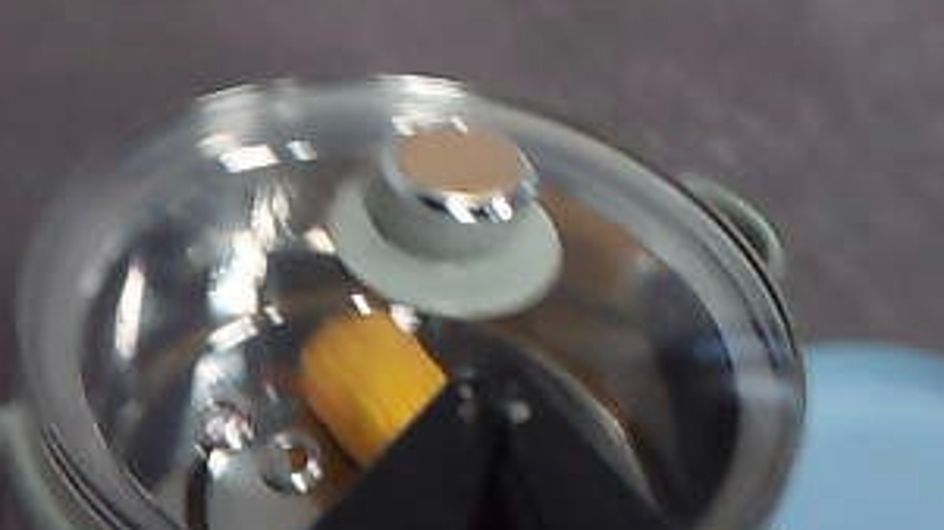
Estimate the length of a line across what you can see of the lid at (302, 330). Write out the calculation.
Real span ≈ 23.6 cm
Edges: (24, 346), (779, 304)
Span in the image = √((779 - 24)² + (346 - 304)²) = 756 px
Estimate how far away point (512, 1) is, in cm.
88.1
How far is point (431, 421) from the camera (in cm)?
11.7
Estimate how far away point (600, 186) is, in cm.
51.5
